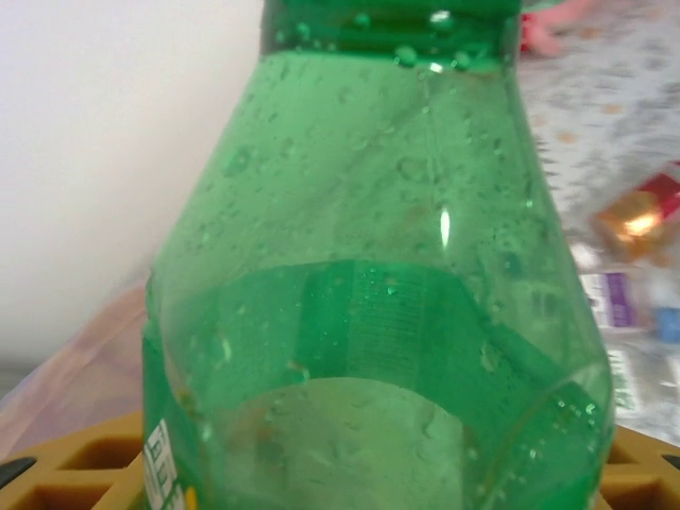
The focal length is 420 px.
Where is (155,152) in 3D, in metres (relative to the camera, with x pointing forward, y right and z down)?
(0.503, -0.217, -0.124)

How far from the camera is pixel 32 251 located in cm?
49.6

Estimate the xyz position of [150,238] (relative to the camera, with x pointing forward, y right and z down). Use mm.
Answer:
(575, -255, -23)

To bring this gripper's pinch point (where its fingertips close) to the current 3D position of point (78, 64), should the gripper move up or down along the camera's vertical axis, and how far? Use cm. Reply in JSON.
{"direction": "up", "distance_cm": 22.3}

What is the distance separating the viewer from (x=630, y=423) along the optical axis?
34.4cm

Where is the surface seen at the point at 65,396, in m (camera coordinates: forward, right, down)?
(0.304, -0.198, 0.104)

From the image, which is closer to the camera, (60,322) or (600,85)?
(600,85)

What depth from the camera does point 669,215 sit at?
37.3 cm

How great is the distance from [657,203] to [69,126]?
58.4 cm

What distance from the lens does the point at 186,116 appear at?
0.497m

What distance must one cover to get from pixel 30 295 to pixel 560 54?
2.515ft

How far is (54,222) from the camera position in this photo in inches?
19.31

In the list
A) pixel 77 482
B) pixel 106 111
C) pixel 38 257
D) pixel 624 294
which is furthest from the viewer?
pixel 38 257

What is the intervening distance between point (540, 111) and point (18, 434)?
630 millimetres

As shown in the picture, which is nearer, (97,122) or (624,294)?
(624,294)

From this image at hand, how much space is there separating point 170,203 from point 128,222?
2.30 inches

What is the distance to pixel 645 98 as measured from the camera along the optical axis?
0.483 metres

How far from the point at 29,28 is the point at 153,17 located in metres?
0.108

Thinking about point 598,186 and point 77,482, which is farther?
point 598,186

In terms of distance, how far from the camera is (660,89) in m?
0.479

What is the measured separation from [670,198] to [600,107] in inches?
7.17

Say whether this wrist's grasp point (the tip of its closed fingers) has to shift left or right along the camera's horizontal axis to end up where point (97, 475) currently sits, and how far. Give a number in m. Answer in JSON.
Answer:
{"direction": "left", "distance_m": 0.036}

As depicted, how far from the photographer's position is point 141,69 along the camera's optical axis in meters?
0.441

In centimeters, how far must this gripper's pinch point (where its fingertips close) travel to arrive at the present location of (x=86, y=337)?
26.3

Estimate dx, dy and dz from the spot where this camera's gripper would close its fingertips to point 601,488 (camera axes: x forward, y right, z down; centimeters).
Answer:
(-3.5, 3.6, -0.2)

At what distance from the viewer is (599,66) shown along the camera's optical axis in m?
0.525

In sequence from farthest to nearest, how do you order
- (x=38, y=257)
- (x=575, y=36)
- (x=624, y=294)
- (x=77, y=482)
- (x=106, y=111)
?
(x=575, y=36) → (x=38, y=257) → (x=106, y=111) → (x=624, y=294) → (x=77, y=482)
